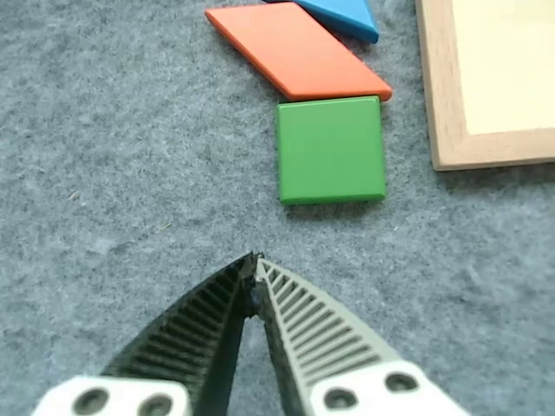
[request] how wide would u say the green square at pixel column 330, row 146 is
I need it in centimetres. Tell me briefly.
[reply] I'd put it at 3cm.
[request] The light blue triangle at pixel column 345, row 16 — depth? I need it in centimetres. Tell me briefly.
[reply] 14cm.
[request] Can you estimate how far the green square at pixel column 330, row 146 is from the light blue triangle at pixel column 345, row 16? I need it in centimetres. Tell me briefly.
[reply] Around 5cm.
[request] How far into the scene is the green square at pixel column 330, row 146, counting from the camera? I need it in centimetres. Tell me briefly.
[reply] Maybe 13cm.
